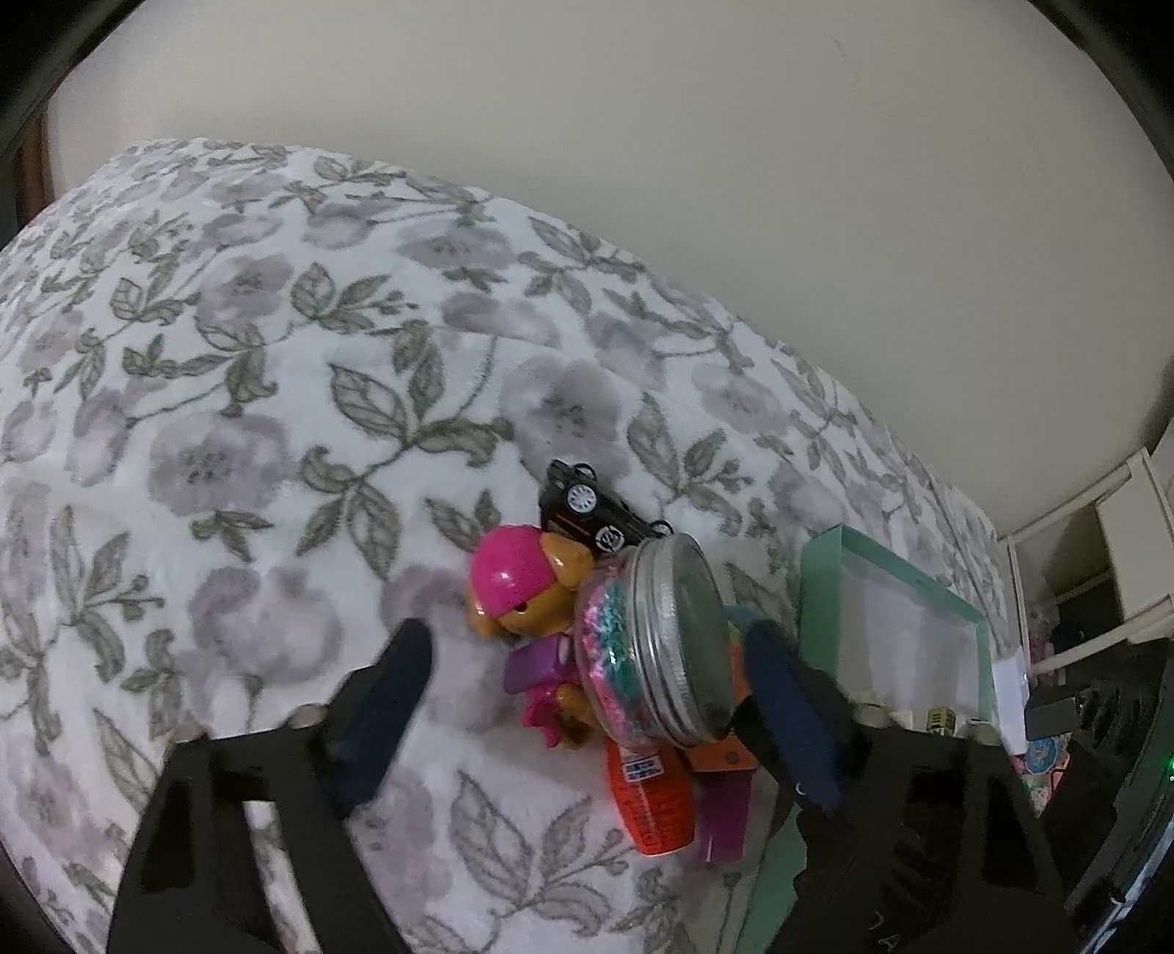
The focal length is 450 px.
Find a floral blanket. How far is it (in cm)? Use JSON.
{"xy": [283, 376], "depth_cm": 17.3}
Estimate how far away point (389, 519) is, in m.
0.17
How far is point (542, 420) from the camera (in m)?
0.21
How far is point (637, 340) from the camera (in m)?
0.27
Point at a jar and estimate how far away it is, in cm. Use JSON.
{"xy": [650, 614], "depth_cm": 11.5}
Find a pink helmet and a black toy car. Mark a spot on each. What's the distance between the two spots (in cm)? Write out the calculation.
Pink helmet: pixel (511, 571), depth ≈ 14.2 cm
Black toy car: pixel (572, 505), depth ≈ 16.5 cm
Gap across the image ≈ 2.8 cm
Depth gap = 16.5 - 14.2 = 2.3 cm
Total distance = √(gap across the image² + depth gap²) = √(2.8² + 2.3²) = 3.6 cm
